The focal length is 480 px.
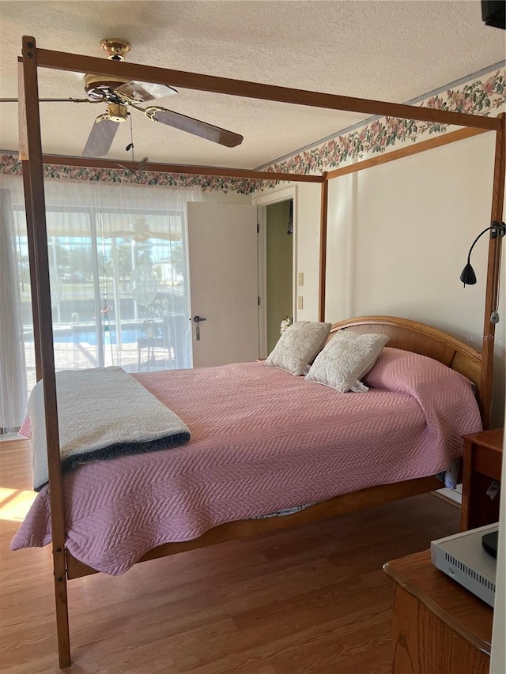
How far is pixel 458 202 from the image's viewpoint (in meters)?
2.75

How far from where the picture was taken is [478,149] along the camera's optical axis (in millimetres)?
2611

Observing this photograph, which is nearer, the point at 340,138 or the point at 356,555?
the point at 356,555

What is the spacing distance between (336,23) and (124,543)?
7.30ft

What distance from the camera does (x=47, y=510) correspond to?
1724mm

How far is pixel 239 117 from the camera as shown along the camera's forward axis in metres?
3.23

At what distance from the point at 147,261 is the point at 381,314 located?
92.8 inches

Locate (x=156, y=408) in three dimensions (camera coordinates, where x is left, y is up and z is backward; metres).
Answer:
(0.44, -0.33, -2.21)

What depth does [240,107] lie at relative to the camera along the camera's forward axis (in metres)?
3.02

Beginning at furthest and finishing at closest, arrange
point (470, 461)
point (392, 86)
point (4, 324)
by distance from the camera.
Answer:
point (4, 324) > point (392, 86) > point (470, 461)

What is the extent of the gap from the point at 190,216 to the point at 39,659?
12.2ft

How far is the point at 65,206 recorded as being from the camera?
4.28 metres

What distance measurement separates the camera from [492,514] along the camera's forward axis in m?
2.29

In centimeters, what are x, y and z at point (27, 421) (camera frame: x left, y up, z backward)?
(133, -50, -282)

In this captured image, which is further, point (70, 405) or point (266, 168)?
point (266, 168)

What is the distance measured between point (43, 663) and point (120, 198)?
3.74m

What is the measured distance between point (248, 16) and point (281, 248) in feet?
11.3

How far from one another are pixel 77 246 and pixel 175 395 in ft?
7.51

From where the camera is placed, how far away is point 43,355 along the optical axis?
1.60 metres

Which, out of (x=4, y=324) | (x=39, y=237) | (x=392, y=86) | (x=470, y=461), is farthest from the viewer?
(x=4, y=324)

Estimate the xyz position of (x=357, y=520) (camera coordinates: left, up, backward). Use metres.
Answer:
(-0.59, -1.04, -2.72)

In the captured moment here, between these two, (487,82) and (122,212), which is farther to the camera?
(122,212)

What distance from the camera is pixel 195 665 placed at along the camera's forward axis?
173 centimetres
